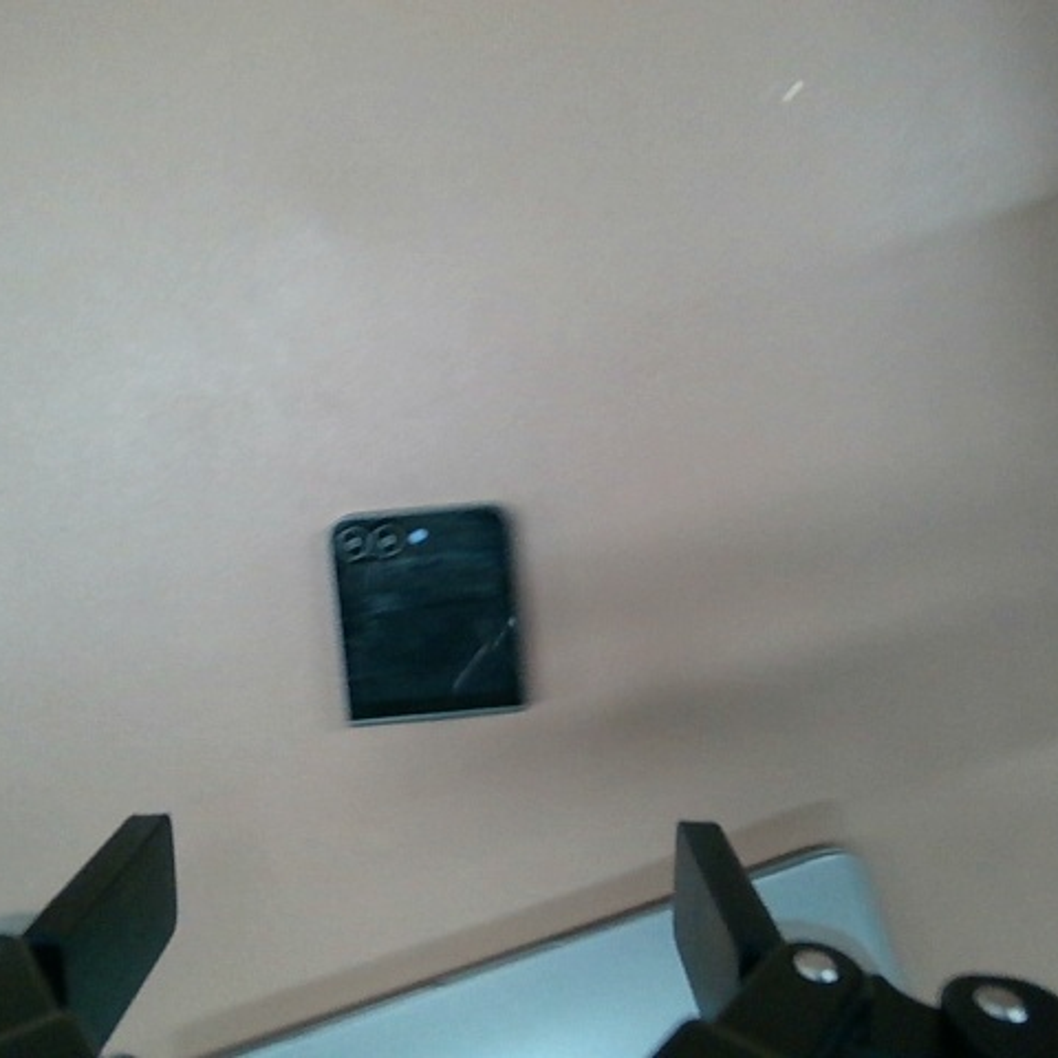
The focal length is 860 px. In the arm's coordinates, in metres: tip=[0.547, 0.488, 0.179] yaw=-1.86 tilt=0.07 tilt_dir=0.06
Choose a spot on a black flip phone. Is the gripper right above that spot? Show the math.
Black flip phone: at (430, 640)
Spot straight below the gripper: (468, 656)
Error right in the image ≈ -0.016 m
Error up in the image ≈ 0.007 m
Image right, in the arm's axes = (cos(yaw), sin(yaw)) = (cos(-1.86), sin(-1.86)) = (-0.285, -0.958)
Image up, in the arm's axes = (-sin(yaw), cos(yaw)) = (0.958, -0.285)
Move = error right × image right + error up × image up = -0.016 × (-0.285, -0.958) + 0.007 × (0.958, -0.285) = (0.011, 0.013) m
Target = tip + move = (0.547, 0.488) + (0.011, 0.013) = (0.558, 0.501) m
Length of the move = √(0.011² + 0.013²) = 0.017 m
Lined up (within 0.02 m)? 0.017 < 0.02, so yes
